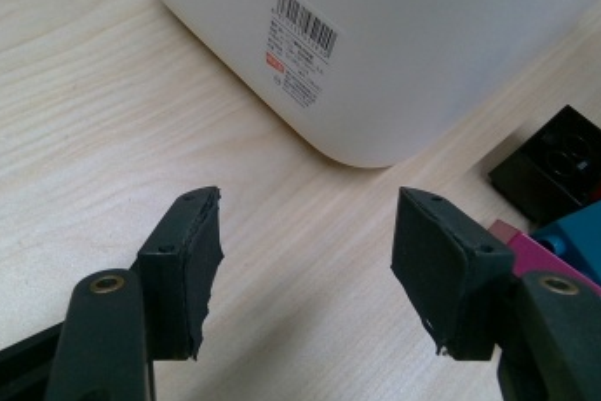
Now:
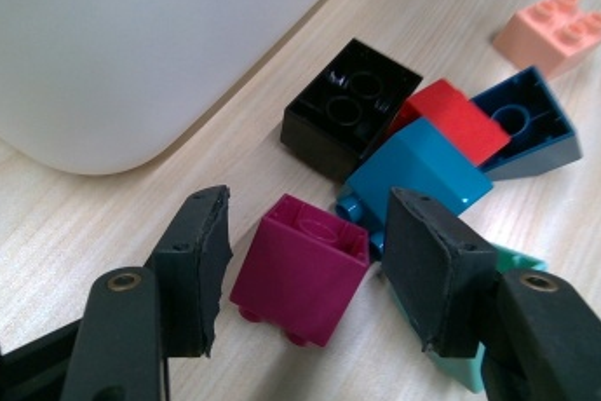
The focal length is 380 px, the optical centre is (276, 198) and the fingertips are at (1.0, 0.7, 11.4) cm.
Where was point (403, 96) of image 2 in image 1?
out of view
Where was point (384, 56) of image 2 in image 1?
[593, 124]
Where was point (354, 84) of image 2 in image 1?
[568, 143]
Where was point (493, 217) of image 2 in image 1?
out of view
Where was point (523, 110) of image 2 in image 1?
out of view
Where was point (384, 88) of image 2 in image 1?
[592, 152]
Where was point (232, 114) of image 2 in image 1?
[444, 141]
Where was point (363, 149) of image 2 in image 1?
[581, 197]
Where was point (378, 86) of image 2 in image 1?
[587, 149]
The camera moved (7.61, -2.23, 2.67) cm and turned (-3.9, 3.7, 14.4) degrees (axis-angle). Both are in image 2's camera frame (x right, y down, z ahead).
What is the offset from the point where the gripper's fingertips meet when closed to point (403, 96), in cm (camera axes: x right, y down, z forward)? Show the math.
Same point in image 1: out of view, so can't triangulate
Depth ≈ 14.3 cm
Right of the camera = (x − centre x) × depth ÷ focal length = (403 − 276) × 14.3 ÷ 380 = 4.8 cm
Down from the camera = (y − centre y) × depth ÷ focal length = (96 − 198) × 14.3 ÷ 380 = -3.8 cm
Offset = (right, down, depth) − fingertips = (4.8, -3.8, 14.3) − (1.0, 0.7, 11.4) = (3.8, -4.5, 2.9) cm
Would closing now pinch that exact spot? no
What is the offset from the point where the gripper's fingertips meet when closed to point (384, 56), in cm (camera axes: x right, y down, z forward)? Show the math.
Same point in image 1: (593, 124)
Lens distortion: small
Corrected for the turn = (593, 124) rotated by (3.9, -3.7, -14.4) degrees = (530, 29)
Disparity in x = 530 − 384 = 146 px
Pixels from centre = 530 − 276 = 254 px
Depth = (focal length × move right − pixels from centre × move ahead) ÷ disparity = (380 × 7.61 − 254 × 2.67) ÷ 146 = (2891.8 − 678.18) ÷ 146 = 2213.62 ÷ 146 = 15.2 cm
Right of the camera = (x − centre x) × depth ÷ focal length = (384 − 276) × 15.2 ÷ 380 = 4.3 cm
Down from the camera = (y − centre y) × depth ÷ focal length = (56 − 198) × 15.2 ÷ 380 = -5.7 cm
Offset = (right, down, depth) − fingertips = (4.3, -5.7, 15.2) − (1.0, 0.7, 11.4) = (3.3, -6.4, 3.8) cm
Would closing now pinch that exact spot? no
